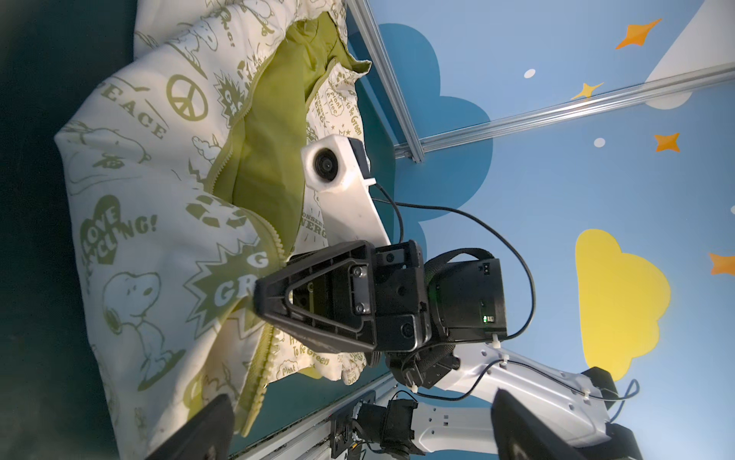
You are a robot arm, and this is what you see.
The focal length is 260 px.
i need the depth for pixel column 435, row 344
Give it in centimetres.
Depth: 23.7 centimetres.
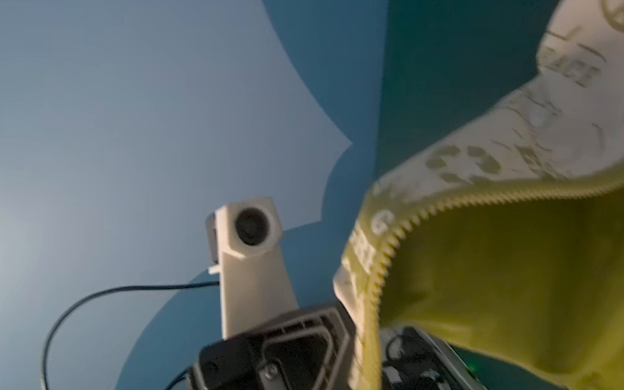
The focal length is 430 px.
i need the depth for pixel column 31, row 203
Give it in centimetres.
Depth: 60.7 centimetres.
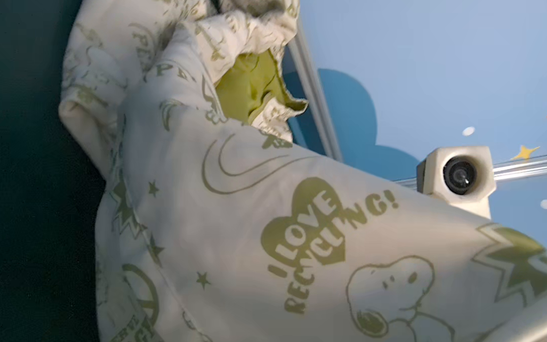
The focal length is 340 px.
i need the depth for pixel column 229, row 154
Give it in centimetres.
Depth: 13.9 centimetres.
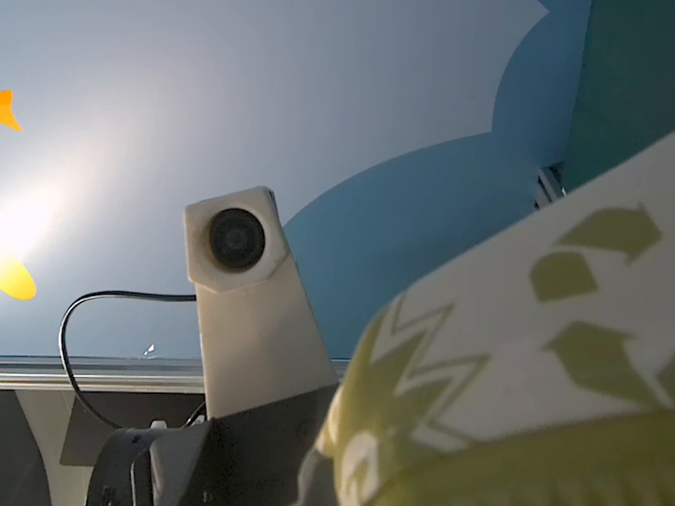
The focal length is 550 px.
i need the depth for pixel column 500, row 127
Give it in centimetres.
Depth: 59.2 centimetres.
